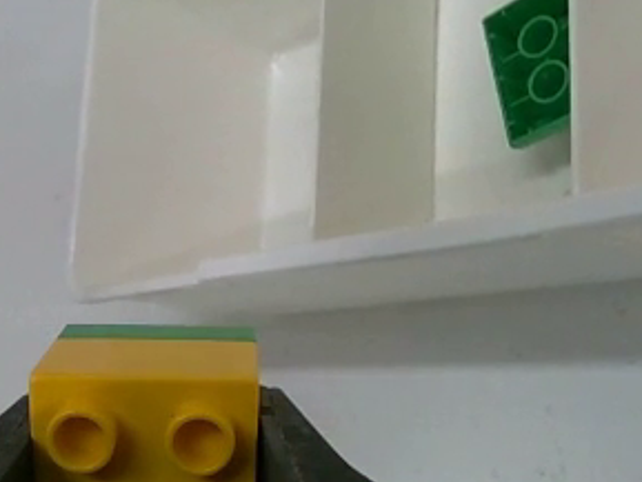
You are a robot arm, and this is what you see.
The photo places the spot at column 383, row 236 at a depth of 0.22 meters.
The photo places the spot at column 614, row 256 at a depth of 0.23 meters.
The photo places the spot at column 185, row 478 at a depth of 0.12 meters.
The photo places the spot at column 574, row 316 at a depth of 0.29 meters.
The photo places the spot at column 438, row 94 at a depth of 0.34 meters.
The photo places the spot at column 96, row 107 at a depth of 0.35 meters.
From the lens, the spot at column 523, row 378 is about 0.30 meters away.
